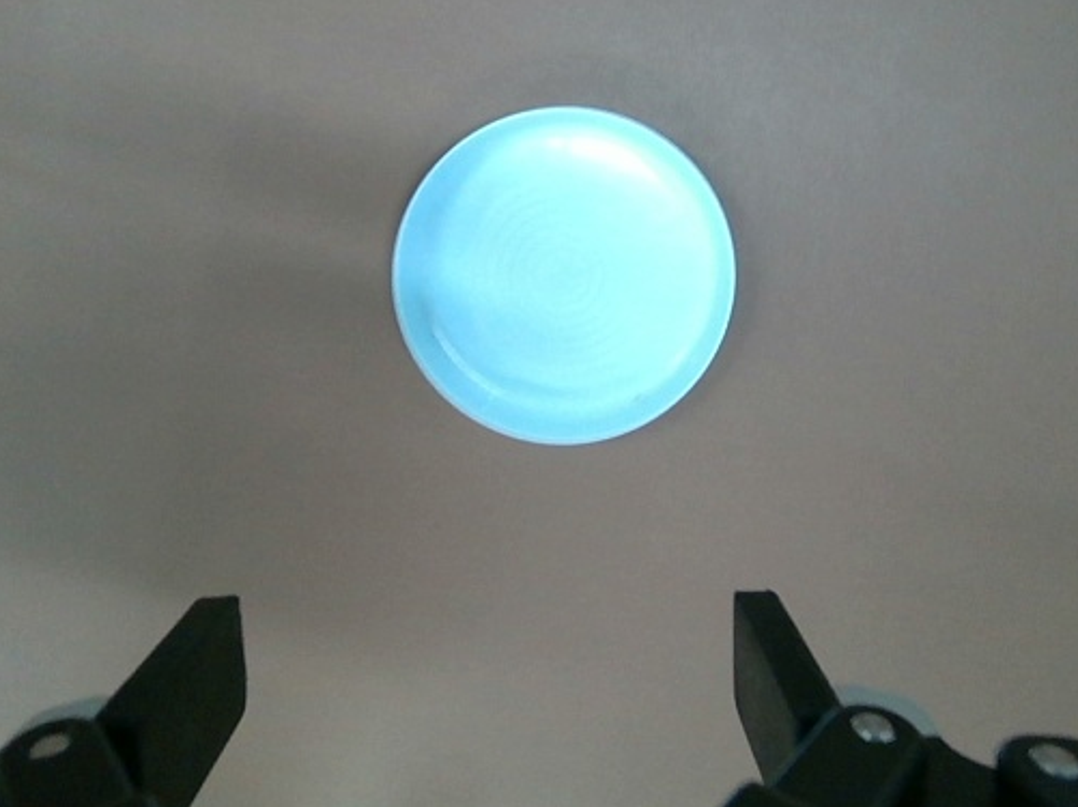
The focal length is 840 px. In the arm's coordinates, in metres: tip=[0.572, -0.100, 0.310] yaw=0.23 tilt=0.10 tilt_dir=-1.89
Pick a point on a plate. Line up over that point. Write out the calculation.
Plate: pixel (564, 270)
Spot straight below the gripper: (546, 300)
Error right in the picture ≈ 0.010 m
Error up in the picture ≈ 0.017 m
Picture right, in the arm's axes = (cos(yaw), sin(yaw)) = (cos(0.23), sin(0.23)) = (0.974, 0.228)
Picture up, in the arm's axes = (-sin(yaw), cos(yaw)) = (-0.228, 0.974)
Move = error right * picture right + error up * picture up = 0.010 * (0.974, 0.228) + 0.017 * (-0.228, 0.974) = (0.006, 0.019) m
New position = tip + move = (0.572, -0.100) + (0.006, 0.019) = (0.578, -0.081) m
Distance to move = sqrt(0.006^2 + 0.019^2) = 0.01992 m
Lined up to begin with (within 0.02 m)? 0.01992 < 0.02, so yes
